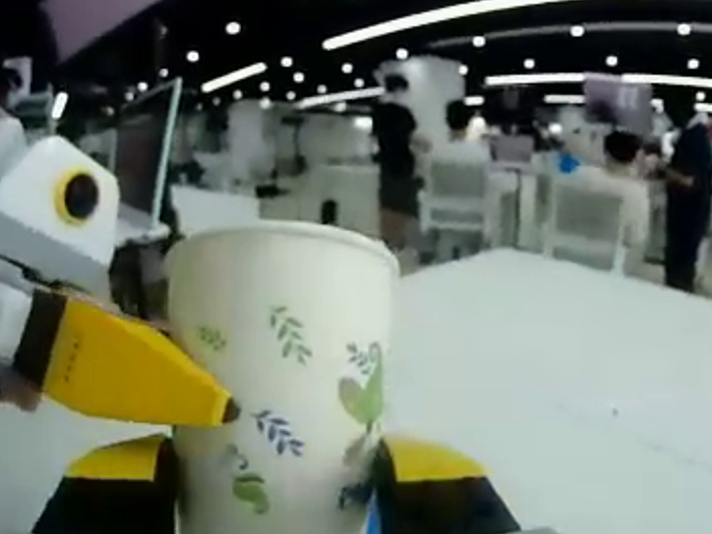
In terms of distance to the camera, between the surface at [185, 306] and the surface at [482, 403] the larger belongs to the surface at [482, 403].
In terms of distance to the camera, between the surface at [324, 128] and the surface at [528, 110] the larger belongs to the surface at [324, 128].
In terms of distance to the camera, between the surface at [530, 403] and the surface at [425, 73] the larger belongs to the surface at [425, 73].
